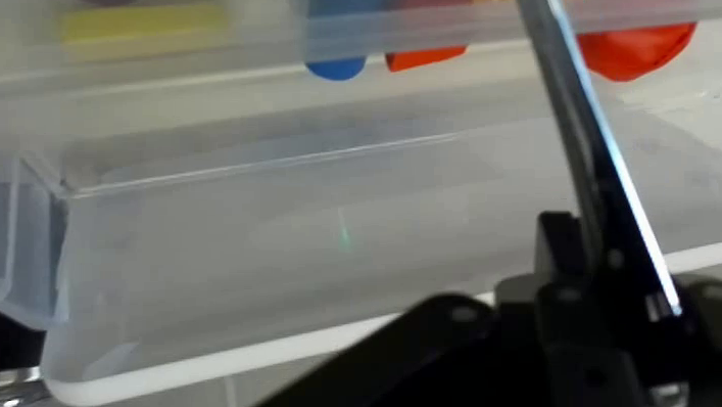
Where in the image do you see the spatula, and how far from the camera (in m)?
[547,20], 0.139 m

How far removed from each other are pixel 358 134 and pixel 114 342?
0.518 feet

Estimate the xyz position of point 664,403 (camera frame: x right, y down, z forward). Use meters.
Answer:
(0.051, 0.033, 0.122)

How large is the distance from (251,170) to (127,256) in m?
0.07

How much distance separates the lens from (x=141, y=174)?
0.36 m

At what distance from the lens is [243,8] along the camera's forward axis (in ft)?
1.02

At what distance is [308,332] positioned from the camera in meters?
0.29

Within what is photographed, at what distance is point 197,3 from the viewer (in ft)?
0.97

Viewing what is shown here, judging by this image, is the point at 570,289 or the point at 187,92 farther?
the point at 187,92

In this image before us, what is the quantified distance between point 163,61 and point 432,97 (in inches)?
10.73

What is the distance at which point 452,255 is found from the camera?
335 millimetres

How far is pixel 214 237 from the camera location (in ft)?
1.18

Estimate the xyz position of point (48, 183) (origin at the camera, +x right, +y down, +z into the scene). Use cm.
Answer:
(-11.7, -0.8, 29.9)

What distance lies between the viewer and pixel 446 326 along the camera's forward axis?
0.12 meters

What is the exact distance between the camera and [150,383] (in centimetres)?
28.1

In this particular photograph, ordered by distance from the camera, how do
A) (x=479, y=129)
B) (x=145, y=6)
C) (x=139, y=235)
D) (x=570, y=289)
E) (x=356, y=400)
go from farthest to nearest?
1. (x=479, y=129)
2. (x=139, y=235)
3. (x=145, y=6)
4. (x=570, y=289)
5. (x=356, y=400)

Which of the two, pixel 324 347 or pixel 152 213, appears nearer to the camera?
pixel 324 347

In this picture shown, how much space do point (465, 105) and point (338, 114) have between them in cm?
7.0
